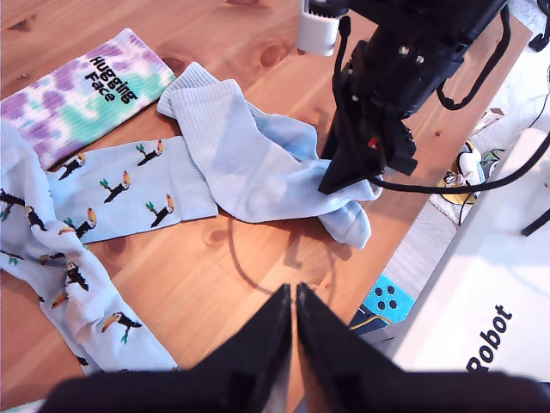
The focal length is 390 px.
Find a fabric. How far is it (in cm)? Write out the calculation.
Location: (65, 111)
Opposite edges: (23, 135), (157, 55)
Apparent size = √((157 − 23)² + (135 − 55)²) = 156 px
Physical size ≈ 13.6 cm
Depth = focal length × physical size ÷ apparent size = 390 × 13.6 ÷ 156 = 34.0 cm
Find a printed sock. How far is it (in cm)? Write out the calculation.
Location: (136, 187)
Opposite edges: (121, 145), (140, 231)
Apparent size = √((140 − 121)² + (231 − 145)²) = 88 px
Physical size ≈ 7.9 cm
Depth = focal length × physical size ÷ apparent size = 390 × 7.9 ÷ 88 = 35.0 cm
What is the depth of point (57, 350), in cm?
27.8
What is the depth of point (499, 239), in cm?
41.4
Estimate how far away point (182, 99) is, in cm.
35.9
